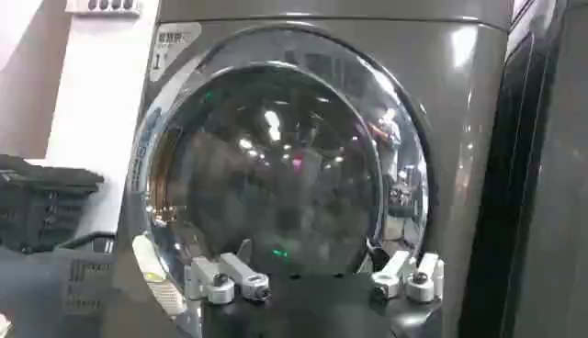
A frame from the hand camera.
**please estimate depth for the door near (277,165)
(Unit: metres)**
0.53m.

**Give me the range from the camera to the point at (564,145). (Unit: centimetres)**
41cm.

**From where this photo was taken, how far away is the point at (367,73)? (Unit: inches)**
18in.

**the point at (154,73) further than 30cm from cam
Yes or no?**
Yes.

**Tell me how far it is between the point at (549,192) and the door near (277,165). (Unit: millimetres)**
406mm.

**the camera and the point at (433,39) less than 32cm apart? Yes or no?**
No.

